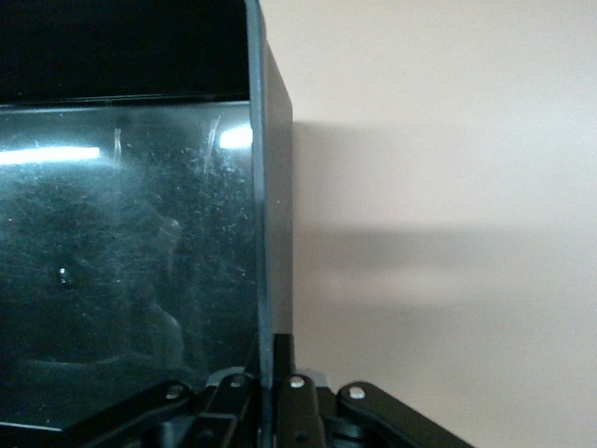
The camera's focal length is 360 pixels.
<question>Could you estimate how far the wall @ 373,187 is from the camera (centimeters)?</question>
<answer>26.6 cm</answer>
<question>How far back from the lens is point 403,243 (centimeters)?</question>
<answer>27.1 cm</answer>
